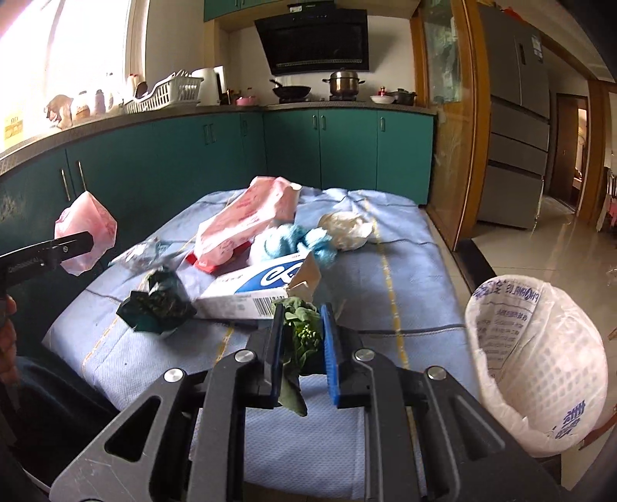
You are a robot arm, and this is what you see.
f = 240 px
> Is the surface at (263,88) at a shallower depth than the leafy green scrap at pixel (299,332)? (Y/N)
N
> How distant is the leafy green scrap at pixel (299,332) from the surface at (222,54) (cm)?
About 242 centimeters, straight-line.
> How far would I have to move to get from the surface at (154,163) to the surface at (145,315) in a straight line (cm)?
roughly 74 centimeters
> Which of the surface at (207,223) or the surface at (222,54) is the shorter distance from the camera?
It's the surface at (207,223).
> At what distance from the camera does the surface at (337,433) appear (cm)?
It's roughly 12 centimeters from the lens.
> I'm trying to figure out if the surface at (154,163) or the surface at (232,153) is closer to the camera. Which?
The surface at (154,163) is nearer the lens.
